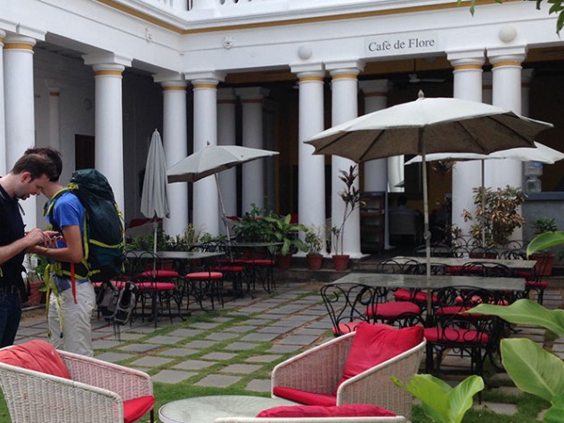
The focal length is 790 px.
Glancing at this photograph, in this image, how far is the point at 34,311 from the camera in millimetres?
9846

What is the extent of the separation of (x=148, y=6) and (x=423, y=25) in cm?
468

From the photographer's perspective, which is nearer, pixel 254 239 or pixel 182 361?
pixel 182 361

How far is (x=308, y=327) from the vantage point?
9007mm

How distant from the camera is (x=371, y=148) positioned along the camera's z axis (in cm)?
764

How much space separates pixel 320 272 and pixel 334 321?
25.1 ft

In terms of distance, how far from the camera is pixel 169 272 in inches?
389

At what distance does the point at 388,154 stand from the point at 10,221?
170 inches

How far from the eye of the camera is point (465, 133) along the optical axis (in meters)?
7.37

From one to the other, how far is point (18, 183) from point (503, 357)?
2.70 meters

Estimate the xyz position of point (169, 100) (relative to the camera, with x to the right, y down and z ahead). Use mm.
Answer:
(-2172, -2155, 15119)

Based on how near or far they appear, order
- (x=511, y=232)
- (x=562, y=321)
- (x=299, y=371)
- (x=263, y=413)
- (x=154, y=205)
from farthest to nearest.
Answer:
(x=511, y=232) > (x=154, y=205) > (x=299, y=371) > (x=263, y=413) > (x=562, y=321)

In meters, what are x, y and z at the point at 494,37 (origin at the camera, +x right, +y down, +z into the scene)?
(3.44, -2.83, 13.16)

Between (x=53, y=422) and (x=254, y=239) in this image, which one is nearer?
(x=53, y=422)

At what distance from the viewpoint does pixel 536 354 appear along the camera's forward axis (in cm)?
241

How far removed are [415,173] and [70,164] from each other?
30.0ft

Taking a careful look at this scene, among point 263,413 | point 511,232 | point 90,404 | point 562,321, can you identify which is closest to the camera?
point 562,321

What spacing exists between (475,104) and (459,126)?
0.63 m

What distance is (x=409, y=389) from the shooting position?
7.98 feet

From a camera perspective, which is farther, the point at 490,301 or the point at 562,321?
the point at 490,301

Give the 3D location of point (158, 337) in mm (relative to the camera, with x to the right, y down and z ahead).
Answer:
(-1323, 1351, 8333)

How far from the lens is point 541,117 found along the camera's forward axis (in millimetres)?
20939

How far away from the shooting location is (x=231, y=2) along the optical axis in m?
14.7
